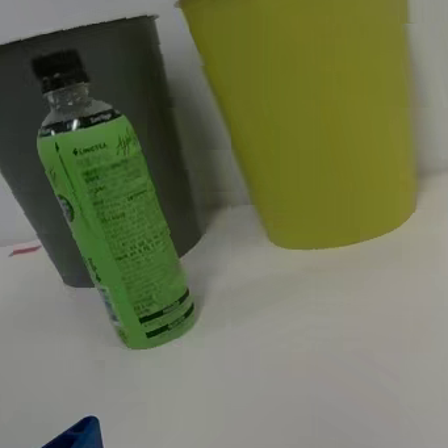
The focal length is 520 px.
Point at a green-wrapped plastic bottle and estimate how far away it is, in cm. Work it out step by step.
Pixel: (100, 175)
Endpoints: (51, 54), (166, 340)
Size in pixels = sqrt((166 - 51)**2 + (340 - 54)**2) = 308 px
Actual size ~ 20.4 cm
Depth = focal length * actual size / size in pixels = 520 * 20.4 / 308 = 34.4 cm
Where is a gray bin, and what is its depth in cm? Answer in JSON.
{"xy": [122, 63], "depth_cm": 44.3}
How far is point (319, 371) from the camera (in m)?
0.315
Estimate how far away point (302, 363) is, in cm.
32.7
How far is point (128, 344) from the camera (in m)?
0.387
